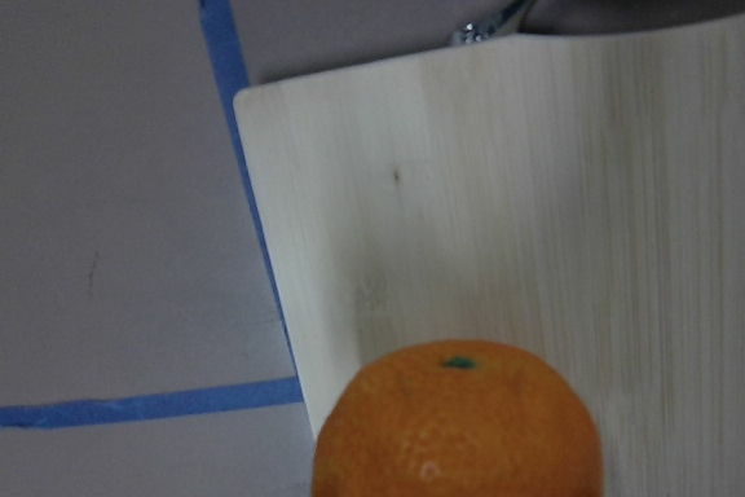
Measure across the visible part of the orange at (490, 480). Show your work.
Real size ≈ 6.9 cm
Edges: (313, 480), (600, 480)
Size in pixels = 600 - 313 = 287 px
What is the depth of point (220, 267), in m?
0.201
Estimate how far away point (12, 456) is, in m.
0.244
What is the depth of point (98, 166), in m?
0.196
